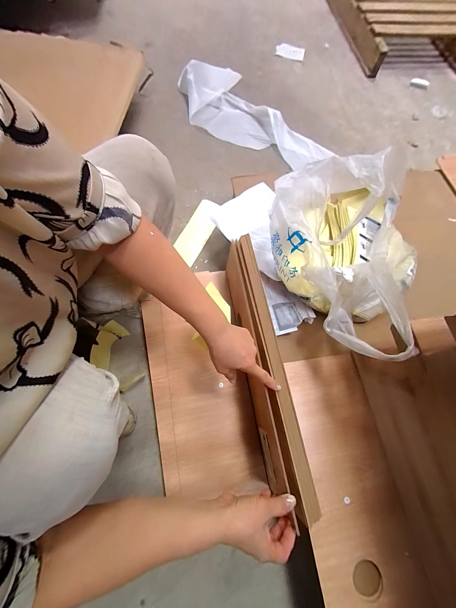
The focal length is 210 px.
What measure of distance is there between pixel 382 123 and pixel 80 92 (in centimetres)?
141.7

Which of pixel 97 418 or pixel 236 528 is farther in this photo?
pixel 236 528

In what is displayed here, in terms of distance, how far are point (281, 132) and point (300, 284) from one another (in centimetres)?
83.9

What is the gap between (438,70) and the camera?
1170mm

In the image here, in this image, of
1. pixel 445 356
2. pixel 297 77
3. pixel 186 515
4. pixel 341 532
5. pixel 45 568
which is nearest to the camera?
pixel 45 568

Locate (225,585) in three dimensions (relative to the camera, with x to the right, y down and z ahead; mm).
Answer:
(-6, 573, 433)

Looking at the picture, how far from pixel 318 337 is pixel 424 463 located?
258mm

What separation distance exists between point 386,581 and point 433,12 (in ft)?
8.154

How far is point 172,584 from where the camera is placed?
43.3 cm

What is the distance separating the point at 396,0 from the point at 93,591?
2.519 meters

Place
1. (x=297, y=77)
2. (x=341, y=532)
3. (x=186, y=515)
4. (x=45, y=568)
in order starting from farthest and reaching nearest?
(x=297, y=77) → (x=341, y=532) → (x=186, y=515) → (x=45, y=568)

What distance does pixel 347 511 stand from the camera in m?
0.389

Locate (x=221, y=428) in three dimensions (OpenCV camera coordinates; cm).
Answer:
(-1.6, 29.2, 49.8)

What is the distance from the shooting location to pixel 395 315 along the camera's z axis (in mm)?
357

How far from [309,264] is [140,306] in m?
0.430

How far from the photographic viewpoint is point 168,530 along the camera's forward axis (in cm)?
25.4

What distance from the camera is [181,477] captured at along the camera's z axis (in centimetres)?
45.6

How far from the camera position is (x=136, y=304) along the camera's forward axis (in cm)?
56.1

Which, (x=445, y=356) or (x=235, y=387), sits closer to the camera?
(x=445, y=356)

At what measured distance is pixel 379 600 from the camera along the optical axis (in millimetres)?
353

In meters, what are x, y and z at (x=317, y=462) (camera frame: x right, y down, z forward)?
(0.171, 0.305, 0.410)

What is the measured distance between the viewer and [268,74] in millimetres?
1153

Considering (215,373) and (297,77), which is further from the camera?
(297,77)
